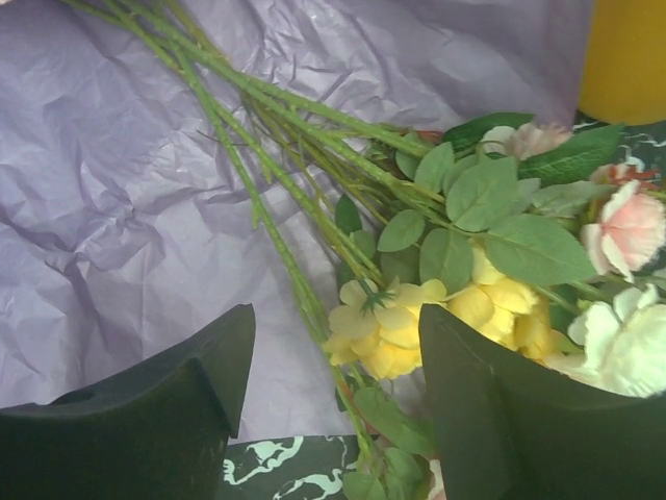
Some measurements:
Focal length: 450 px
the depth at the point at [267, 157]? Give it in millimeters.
282 millimeters
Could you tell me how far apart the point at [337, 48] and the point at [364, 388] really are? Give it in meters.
0.210 meters
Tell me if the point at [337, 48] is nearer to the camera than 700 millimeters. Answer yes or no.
Yes
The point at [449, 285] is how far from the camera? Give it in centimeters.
23.8 centimeters
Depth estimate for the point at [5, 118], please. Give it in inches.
10.7 inches
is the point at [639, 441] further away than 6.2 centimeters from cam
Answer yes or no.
No
